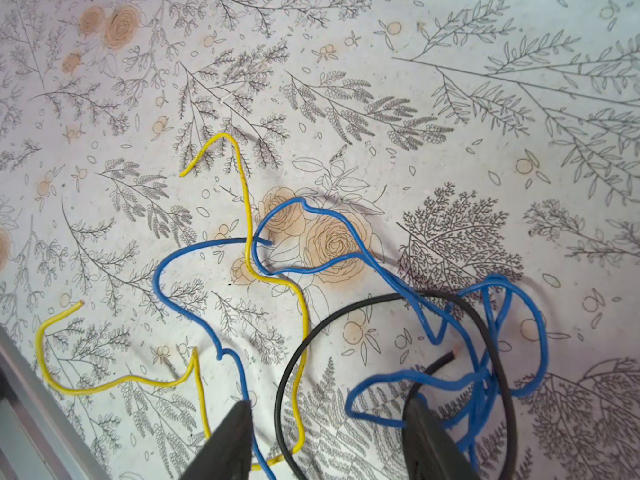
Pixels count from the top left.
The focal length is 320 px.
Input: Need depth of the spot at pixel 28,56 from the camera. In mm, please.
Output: 304 millimetres.
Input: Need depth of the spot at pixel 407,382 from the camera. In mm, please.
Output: 151 millimetres.
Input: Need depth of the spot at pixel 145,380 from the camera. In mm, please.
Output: 195 millimetres.
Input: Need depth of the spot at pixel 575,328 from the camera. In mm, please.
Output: 133 millimetres.
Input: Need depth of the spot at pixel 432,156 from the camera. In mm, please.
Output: 166 millimetres.
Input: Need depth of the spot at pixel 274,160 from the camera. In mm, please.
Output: 197 millimetres.
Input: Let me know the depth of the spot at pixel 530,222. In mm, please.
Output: 146 millimetres.
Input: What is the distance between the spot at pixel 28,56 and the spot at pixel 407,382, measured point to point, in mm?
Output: 415 millimetres.
